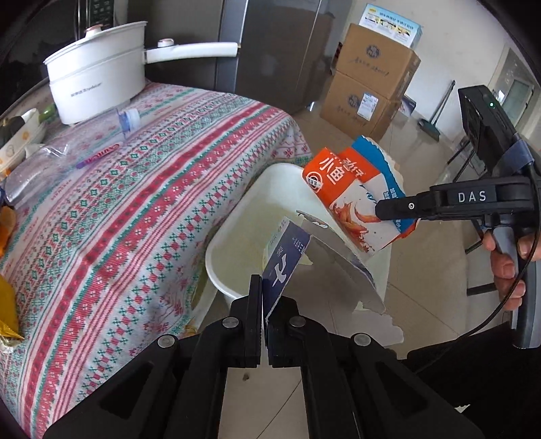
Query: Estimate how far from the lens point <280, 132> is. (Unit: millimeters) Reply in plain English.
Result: Relative to the camera, point <280, 132> sits at a depth of 291 mm.
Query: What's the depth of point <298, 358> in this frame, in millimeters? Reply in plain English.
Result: Point <298, 358> lies at roughly 65 mm from the camera.
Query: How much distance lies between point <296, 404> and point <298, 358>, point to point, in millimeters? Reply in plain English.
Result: The distance from point <296, 404> to point <298, 358> is 438 mm.
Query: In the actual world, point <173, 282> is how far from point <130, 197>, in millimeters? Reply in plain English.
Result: The estimated distance from point <130, 197> to point <173, 282> is 101 mm.
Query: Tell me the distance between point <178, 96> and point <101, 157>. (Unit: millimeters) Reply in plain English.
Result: In the real scene, point <178, 96> and point <101, 157> are separated by 203 mm, point to point.
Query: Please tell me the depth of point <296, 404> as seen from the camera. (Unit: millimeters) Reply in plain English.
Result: The camera sees point <296, 404> at a depth of 332 mm.
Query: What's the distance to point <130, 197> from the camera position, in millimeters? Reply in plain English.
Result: The distance between the camera and point <130, 197> comes out to 180 mm.
